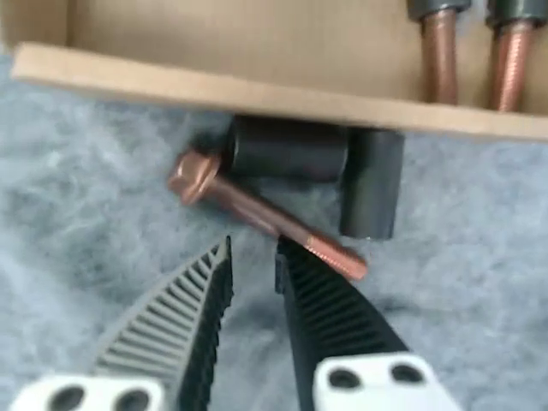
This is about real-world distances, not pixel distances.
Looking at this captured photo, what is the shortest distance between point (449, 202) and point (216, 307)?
0.096 meters

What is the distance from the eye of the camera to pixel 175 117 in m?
0.118

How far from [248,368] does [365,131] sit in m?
0.088

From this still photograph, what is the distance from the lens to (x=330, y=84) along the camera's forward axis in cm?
12.6

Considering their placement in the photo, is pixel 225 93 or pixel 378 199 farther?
pixel 378 199

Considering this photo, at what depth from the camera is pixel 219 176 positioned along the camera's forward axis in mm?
118

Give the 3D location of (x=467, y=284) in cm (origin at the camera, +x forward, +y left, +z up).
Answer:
(15.3, -7.7, -2.9)

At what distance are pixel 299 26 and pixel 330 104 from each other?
0.045 metres

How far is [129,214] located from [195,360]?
0.178 ft

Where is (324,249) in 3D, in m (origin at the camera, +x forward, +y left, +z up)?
(0.129, -0.017, -0.013)

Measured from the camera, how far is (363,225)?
0.126 m

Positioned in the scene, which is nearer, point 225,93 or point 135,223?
point 225,93

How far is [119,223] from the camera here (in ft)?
0.393

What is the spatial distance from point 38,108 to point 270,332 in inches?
3.90

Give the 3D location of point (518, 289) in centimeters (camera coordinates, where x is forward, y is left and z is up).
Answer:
(15.8, -10.0, -3.3)

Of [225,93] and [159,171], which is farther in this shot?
[159,171]

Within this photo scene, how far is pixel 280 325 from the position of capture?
0.132m

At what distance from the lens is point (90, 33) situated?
111mm

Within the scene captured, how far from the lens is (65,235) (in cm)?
11.8

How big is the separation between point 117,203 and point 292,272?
5.8 centimetres

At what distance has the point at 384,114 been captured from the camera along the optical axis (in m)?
0.096
